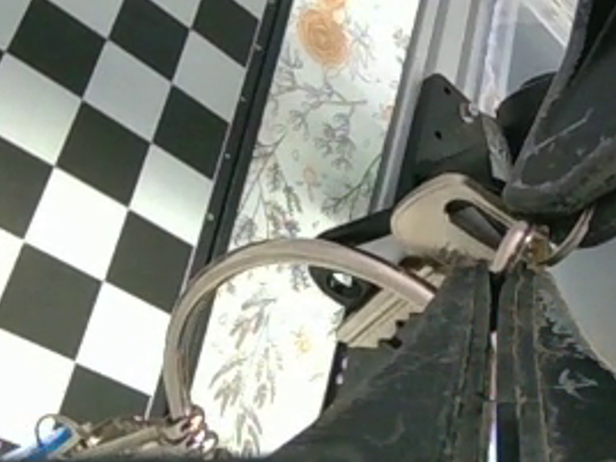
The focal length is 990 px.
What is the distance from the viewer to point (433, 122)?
2.065 feet

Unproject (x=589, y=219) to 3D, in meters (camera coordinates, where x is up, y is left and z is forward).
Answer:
(0.002, -0.041, 0.139)

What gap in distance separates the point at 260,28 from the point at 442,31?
0.650 feet

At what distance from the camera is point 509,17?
76.1 cm

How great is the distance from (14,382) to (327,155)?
23.7 cm

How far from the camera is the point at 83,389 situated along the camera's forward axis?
0.405m

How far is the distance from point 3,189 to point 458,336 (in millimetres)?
327

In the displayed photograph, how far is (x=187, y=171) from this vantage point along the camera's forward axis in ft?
1.547

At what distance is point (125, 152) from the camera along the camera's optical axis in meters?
0.452

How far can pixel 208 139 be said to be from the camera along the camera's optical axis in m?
0.486

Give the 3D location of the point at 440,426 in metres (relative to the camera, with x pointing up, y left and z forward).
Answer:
(-0.017, -0.011, 0.085)

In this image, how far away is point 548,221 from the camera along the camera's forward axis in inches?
5.59

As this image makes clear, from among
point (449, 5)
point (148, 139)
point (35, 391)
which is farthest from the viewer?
point (449, 5)

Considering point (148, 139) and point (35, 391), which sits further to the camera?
point (148, 139)

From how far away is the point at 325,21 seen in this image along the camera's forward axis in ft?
1.993

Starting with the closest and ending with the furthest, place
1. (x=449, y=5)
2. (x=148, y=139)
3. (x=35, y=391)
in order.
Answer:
(x=35, y=391), (x=148, y=139), (x=449, y=5)

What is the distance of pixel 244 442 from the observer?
1.550 feet

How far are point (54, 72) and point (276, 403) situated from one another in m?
0.181

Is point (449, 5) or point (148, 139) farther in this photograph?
point (449, 5)

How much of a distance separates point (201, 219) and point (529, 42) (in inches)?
15.93

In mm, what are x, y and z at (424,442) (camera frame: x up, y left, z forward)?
(-17, -10, 81)

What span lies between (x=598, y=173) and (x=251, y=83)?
15.57 inches
